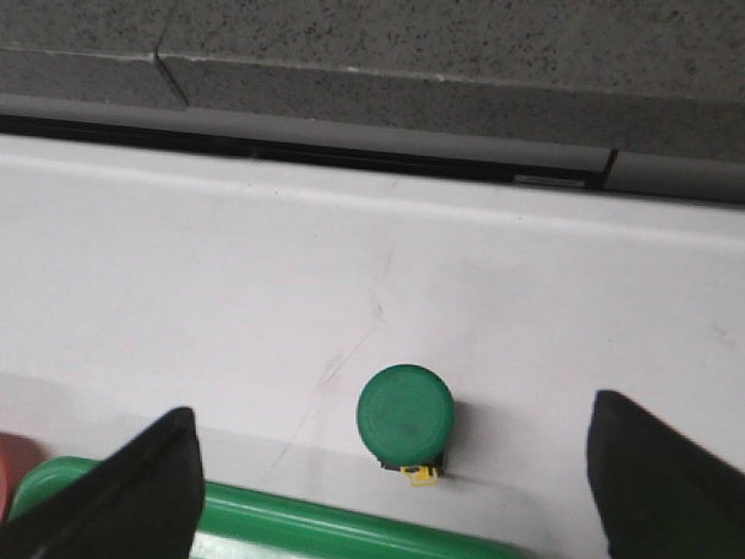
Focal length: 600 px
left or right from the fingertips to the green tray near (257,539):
Left.
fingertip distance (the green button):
11.6 centimetres.
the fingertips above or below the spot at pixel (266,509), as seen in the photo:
Above.
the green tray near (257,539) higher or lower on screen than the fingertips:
Lower.
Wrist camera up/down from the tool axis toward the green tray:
Down.
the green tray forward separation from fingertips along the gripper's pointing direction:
12.6 centimetres.
